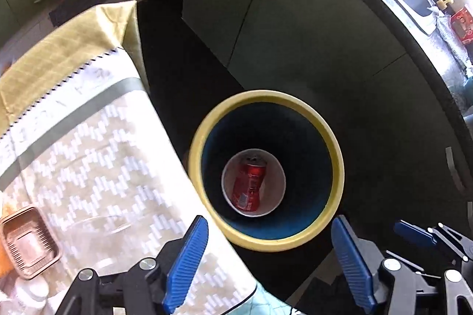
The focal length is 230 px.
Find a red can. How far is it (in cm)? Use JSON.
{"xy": [251, 169], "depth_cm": 43.5}
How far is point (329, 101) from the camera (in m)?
0.63
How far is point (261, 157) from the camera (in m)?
0.45
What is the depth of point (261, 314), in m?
0.22
